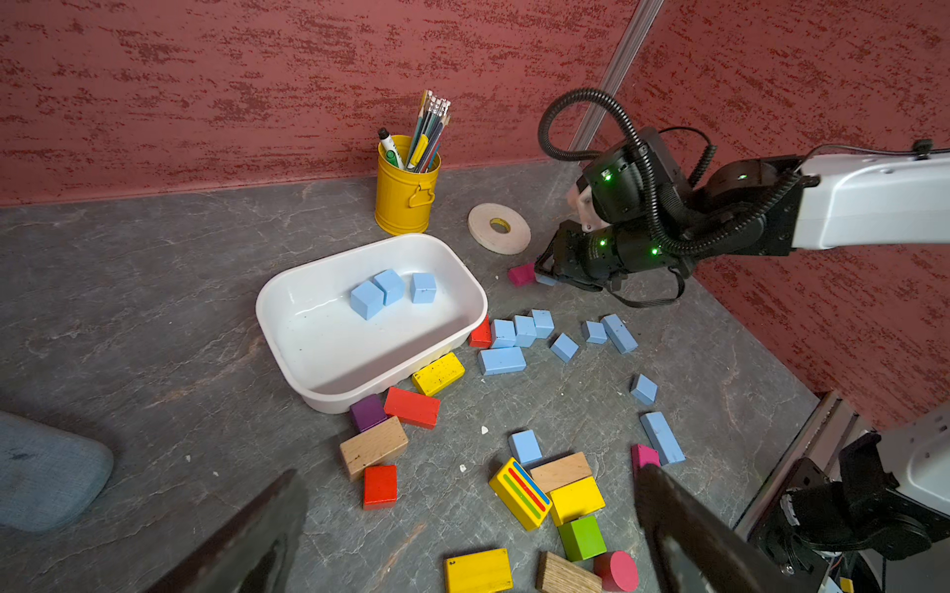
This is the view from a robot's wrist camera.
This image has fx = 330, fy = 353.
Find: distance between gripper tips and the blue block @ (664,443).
44.4 cm
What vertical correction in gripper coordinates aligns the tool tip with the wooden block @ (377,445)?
18.4 cm down
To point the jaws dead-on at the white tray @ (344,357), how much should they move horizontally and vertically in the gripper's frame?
15.1 cm to the left and 15.6 cm down
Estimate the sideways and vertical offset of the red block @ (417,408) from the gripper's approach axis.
6.0 cm to the left and 18.9 cm down
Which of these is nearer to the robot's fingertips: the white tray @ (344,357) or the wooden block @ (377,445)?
the wooden block
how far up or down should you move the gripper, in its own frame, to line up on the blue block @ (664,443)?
27.2 cm down
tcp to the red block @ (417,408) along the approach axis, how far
21.8 cm
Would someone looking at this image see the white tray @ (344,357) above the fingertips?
yes
